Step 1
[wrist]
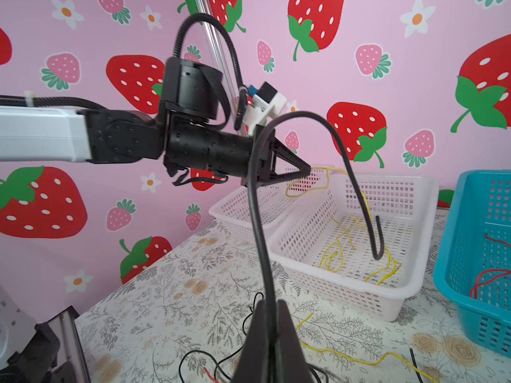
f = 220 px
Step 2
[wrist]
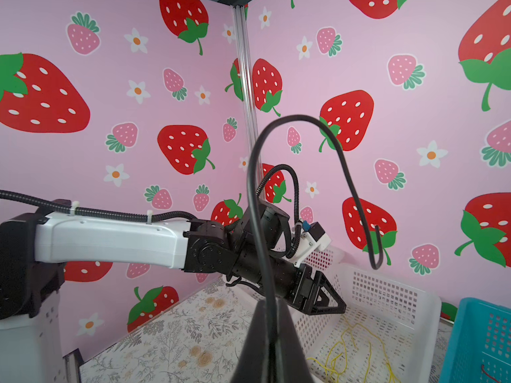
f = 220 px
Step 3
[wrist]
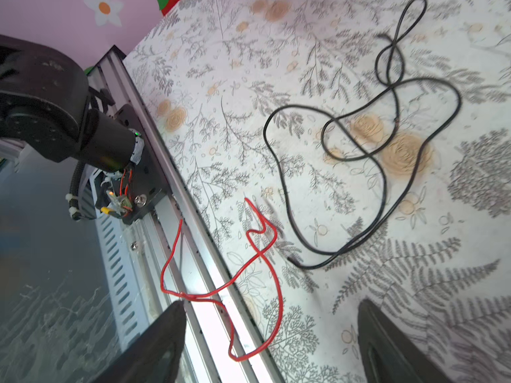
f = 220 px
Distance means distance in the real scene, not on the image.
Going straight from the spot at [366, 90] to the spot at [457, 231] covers 138mm.
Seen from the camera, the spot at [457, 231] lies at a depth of 146mm.
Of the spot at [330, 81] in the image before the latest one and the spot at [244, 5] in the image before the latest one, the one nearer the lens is the spot at [330, 81] in the image before the latest one.
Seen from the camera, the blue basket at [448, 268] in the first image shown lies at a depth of 282mm.
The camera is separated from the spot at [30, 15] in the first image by 554mm.
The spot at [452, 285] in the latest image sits 139mm from the camera.
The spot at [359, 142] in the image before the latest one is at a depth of 656mm.
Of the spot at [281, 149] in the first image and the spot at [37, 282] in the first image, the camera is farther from the spot at [37, 282] in the first image.
